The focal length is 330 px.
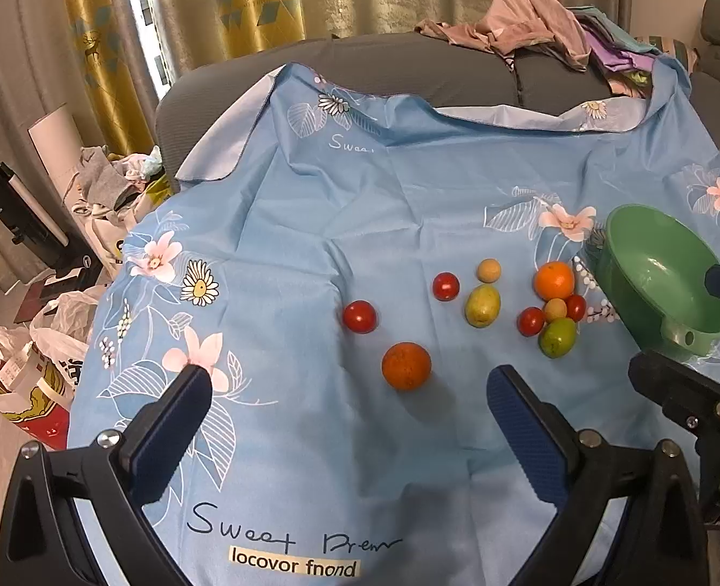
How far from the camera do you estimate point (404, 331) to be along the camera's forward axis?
0.321 meters

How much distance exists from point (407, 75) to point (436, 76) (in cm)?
5.8

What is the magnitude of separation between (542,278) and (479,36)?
58.6cm

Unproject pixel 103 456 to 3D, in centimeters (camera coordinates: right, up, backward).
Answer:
(-6.1, -4.0, -5.4)

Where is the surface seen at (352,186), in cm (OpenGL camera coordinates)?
(-1.1, 15.5, -46.5)

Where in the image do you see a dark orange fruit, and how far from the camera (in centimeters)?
[406,365], 26.2 centimeters

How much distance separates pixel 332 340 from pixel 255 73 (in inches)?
20.83

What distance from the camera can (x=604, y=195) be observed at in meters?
0.429

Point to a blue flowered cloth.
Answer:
(298, 223)

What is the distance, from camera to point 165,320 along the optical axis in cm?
33.6

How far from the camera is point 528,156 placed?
1.682 feet

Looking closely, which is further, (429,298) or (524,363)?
(429,298)

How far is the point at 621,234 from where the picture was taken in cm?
33.5

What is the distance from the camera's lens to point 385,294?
352mm

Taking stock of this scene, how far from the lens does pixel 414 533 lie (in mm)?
180

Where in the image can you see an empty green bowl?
(665, 277)

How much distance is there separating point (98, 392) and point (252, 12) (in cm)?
97.4

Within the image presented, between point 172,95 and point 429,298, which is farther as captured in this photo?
point 172,95

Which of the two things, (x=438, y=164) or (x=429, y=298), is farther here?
(x=438, y=164)

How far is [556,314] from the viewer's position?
0.288 meters
